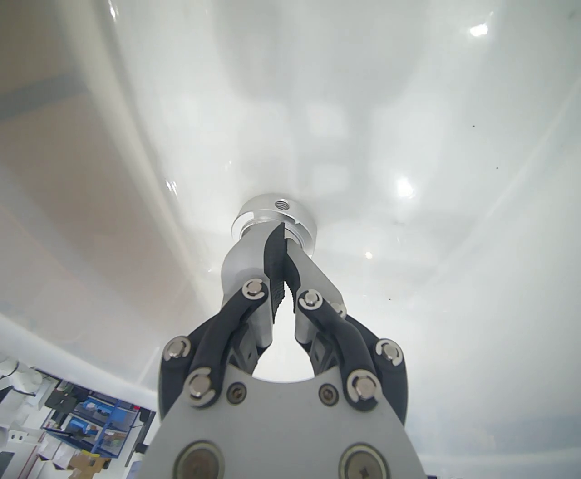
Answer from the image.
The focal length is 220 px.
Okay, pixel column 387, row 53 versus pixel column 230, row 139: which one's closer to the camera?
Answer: pixel column 387, row 53
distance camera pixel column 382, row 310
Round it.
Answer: 7 inches
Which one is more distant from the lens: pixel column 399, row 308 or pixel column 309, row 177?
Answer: pixel column 399, row 308
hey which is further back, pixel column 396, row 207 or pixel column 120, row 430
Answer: pixel column 120, row 430
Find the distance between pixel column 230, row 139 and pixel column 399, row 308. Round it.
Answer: 7 inches
